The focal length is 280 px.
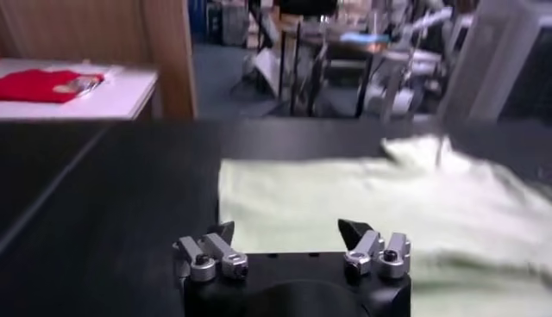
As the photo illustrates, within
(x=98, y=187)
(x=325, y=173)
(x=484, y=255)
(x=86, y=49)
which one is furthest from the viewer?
(x=86, y=49)

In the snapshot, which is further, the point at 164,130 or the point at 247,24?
the point at 247,24

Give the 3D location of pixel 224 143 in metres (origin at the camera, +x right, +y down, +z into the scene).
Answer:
(-0.106, -0.033, 0.582)

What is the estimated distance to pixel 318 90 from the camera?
11.904ft

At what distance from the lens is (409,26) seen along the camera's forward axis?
246.6 centimetres

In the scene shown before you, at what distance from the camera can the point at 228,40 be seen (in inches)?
230.69

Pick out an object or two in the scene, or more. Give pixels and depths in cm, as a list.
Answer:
- shirt (345, 198): 45.2 cm

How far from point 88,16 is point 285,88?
254.3cm

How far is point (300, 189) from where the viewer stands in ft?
1.53

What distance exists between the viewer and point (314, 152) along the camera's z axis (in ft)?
1.89

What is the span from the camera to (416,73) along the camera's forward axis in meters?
1.78

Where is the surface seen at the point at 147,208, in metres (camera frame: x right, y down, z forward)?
(-0.183, 0.070, 0.402)

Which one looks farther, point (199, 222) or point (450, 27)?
point (450, 27)

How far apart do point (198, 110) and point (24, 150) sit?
2396mm

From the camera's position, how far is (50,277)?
29.9 cm

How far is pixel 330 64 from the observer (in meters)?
3.98

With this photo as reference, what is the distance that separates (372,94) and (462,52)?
136.4 cm

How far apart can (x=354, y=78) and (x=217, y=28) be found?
12.261 feet
